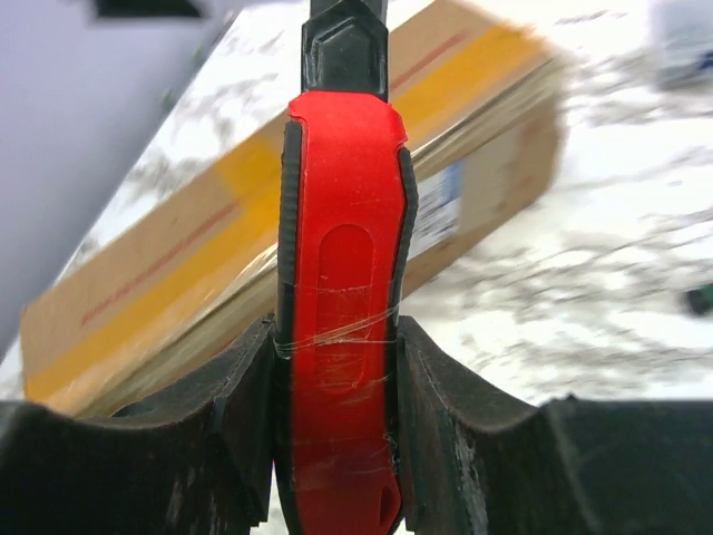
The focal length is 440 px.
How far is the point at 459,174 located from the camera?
0.301 metres

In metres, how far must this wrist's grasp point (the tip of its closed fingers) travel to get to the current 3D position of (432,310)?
0.233

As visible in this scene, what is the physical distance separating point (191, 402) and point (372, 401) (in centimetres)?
4.8

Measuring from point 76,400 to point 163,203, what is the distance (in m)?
0.150

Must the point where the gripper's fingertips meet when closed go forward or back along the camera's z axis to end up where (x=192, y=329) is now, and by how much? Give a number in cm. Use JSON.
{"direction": "forward", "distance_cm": 12.2}

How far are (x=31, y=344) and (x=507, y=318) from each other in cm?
35.4

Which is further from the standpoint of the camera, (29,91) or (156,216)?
(29,91)

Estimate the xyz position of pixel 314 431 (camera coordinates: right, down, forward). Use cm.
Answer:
(-1.2, 4.1, 11.1)

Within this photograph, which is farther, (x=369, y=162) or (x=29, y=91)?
(x=29, y=91)

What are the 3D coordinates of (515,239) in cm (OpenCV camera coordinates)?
(13.4, -2.7, 37.7)

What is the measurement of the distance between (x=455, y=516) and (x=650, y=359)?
1.001 ft

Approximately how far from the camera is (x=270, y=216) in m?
0.285

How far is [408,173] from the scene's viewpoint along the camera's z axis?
100mm

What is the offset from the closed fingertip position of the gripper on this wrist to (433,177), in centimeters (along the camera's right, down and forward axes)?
(5.5, -8.1, 14.0)

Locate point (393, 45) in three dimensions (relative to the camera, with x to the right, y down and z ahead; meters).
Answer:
(0.025, -0.169, 0.326)

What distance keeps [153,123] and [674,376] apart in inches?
29.43

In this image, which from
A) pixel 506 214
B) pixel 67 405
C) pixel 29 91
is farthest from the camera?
pixel 29 91

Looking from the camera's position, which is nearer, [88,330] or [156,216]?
[88,330]

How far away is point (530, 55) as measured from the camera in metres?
0.274

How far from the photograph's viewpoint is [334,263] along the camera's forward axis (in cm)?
10.2

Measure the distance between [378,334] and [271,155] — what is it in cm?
24.0

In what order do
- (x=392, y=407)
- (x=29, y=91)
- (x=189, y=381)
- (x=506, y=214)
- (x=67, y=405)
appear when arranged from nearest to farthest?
(x=189, y=381) < (x=392, y=407) < (x=67, y=405) < (x=506, y=214) < (x=29, y=91)

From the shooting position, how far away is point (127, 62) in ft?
2.121

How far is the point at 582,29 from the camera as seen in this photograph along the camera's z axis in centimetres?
46.4

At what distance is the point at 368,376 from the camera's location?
110mm

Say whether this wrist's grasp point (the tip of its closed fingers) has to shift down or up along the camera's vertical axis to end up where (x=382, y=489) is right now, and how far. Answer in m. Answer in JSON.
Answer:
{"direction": "down", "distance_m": 0.040}

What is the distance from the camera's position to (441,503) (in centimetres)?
6.5
